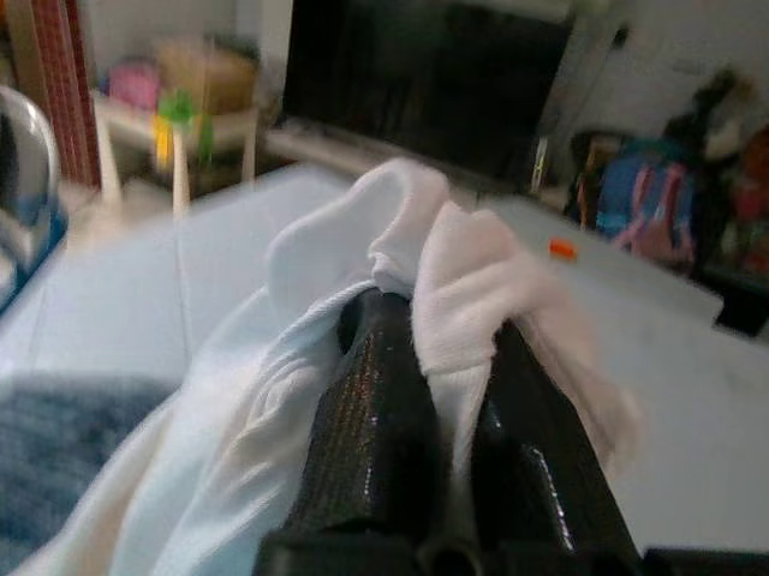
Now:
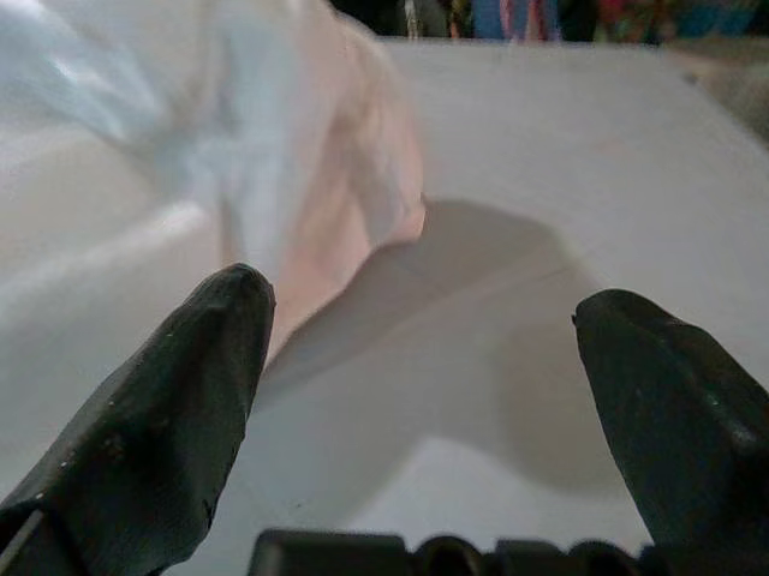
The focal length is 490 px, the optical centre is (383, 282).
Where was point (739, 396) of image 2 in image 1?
on the gripper
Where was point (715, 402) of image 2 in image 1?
on the gripper
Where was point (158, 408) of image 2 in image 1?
on the gripper
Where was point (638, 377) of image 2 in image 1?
on the gripper
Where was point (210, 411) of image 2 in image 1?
on the gripper
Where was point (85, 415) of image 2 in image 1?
on the gripper
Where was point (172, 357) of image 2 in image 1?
on the gripper
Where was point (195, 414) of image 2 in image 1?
on the gripper
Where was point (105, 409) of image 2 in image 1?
on the gripper
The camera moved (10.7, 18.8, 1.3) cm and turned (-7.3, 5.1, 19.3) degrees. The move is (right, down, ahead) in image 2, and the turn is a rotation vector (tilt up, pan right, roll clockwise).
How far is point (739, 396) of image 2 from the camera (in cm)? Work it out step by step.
Same point in image 1: it moves with the camera, so can't triangulate
Depth ≈ 6.5 cm
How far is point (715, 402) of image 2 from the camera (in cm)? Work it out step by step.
Same point in image 1: it moves with the camera, so can't triangulate
Depth ≈ 6.5 cm
